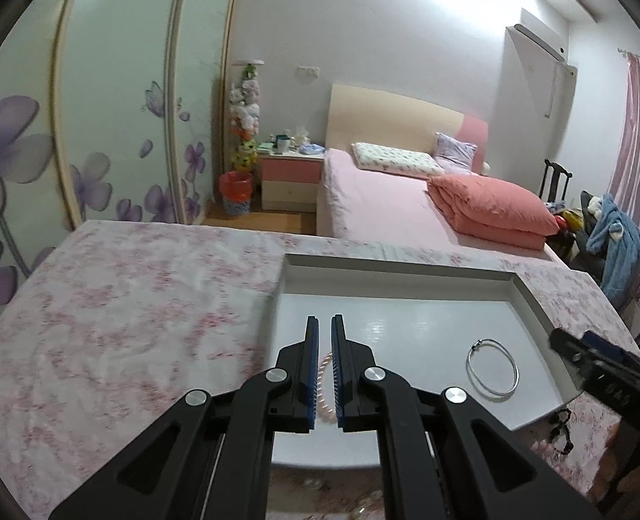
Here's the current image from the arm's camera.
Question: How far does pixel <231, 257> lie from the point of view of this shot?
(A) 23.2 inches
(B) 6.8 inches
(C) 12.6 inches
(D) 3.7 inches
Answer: C

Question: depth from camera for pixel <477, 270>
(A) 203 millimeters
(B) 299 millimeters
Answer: B

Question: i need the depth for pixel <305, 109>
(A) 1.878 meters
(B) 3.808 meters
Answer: A

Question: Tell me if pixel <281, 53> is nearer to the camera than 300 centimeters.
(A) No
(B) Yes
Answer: B

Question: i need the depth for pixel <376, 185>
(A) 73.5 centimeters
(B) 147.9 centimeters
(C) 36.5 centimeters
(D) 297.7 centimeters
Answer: B

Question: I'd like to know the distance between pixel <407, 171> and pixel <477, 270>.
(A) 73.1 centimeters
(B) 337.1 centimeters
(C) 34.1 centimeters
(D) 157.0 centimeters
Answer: D

